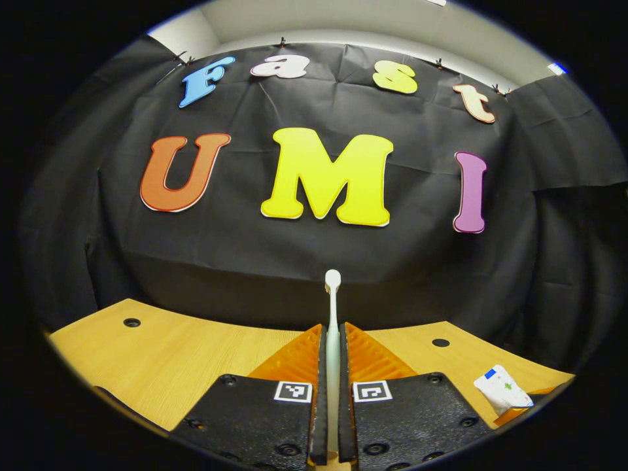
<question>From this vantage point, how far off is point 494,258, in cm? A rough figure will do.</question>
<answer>50 cm.</answer>
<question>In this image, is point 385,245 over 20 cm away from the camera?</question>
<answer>Yes.</answer>
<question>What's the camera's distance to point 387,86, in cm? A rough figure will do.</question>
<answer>54 cm.</answer>
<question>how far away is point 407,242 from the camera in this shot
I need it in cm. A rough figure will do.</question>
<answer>51 cm.</answer>
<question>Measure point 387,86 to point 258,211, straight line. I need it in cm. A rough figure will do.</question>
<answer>67 cm.</answer>
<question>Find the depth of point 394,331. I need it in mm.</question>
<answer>490 mm.</answer>
